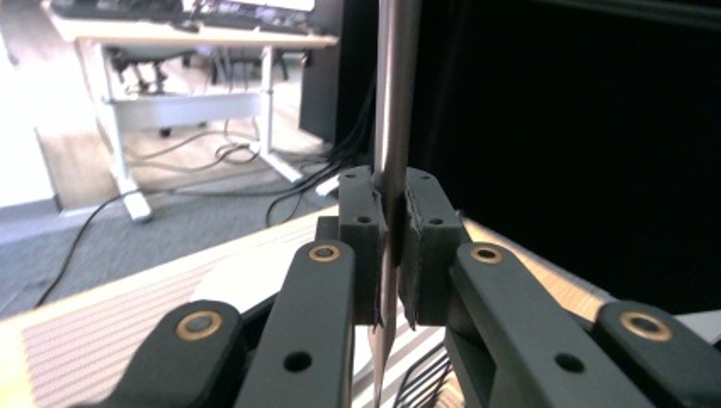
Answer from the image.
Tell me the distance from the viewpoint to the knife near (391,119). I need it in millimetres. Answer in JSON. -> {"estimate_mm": 86}
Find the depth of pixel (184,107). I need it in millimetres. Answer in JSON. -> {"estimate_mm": 1891}
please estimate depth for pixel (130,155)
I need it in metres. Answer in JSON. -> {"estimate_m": 2.010}
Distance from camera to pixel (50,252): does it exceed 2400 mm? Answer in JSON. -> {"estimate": false}
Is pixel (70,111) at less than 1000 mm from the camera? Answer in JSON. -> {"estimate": false}
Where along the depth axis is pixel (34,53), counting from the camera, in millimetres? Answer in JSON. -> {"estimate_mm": 1934}
